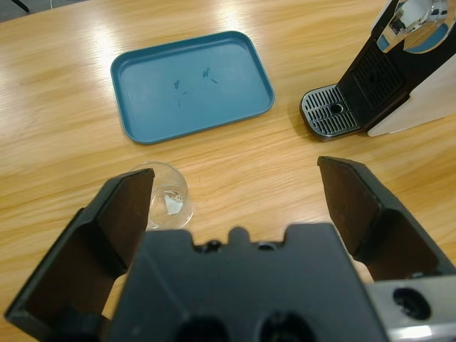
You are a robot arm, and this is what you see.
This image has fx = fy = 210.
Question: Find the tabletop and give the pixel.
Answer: (57, 121)

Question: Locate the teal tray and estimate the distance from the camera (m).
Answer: (192, 83), 0.347 meters

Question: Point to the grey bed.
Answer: I'd need a view that shows the grey bed, and this one doesn't.

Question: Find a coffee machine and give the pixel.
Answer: (421, 78)

